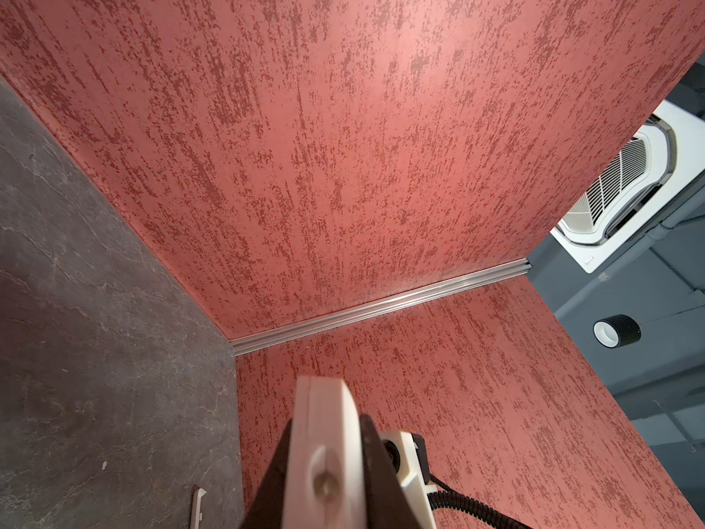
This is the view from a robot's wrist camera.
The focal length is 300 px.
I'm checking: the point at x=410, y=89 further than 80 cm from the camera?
no
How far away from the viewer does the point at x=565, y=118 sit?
about 54.2 cm
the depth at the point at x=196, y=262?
about 54.7 cm
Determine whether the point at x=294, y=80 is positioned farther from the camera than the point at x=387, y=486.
yes
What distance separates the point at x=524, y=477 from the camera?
about 71.8 cm
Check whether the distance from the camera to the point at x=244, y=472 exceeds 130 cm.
no
